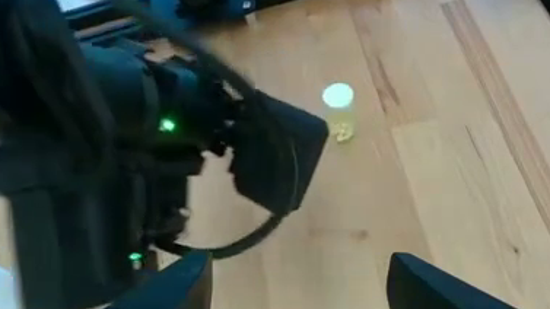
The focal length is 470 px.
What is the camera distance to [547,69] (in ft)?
1.521

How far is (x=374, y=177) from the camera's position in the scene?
1.439ft

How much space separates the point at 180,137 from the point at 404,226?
0.768 ft

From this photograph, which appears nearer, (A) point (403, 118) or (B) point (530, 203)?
(B) point (530, 203)

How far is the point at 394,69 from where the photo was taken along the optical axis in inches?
19.64

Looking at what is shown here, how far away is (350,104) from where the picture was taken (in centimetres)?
41.6

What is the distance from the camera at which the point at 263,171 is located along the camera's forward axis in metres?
0.278

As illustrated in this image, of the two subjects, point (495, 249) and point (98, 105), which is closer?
point (98, 105)

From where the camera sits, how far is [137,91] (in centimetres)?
21.4

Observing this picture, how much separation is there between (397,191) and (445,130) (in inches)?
3.07

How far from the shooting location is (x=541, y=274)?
368 millimetres

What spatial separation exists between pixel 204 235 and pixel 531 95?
333 millimetres

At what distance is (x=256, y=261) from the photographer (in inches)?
16.39

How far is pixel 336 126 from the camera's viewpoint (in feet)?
1.480

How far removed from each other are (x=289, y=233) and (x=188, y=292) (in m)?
0.349

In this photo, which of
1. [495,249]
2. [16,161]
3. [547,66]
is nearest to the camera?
[16,161]

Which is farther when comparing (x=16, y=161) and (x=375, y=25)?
(x=375, y=25)

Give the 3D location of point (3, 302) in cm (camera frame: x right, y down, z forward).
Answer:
(-21.7, 11.8, 35.9)

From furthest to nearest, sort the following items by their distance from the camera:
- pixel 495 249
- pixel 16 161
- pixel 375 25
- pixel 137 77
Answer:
1. pixel 375 25
2. pixel 495 249
3. pixel 137 77
4. pixel 16 161

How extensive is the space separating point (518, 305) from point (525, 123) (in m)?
0.169

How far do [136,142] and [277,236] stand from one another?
0.236 meters

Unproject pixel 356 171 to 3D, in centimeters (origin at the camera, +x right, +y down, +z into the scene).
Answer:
(7.6, 1.6, 44.5)

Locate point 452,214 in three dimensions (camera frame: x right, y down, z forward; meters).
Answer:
(0.152, 0.052, 0.406)
